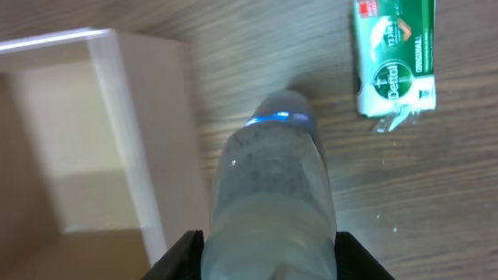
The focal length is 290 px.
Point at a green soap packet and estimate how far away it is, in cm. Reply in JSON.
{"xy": [392, 16], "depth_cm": 21.2}
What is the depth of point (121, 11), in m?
0.269
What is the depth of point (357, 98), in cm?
24.5
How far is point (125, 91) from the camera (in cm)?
17.7
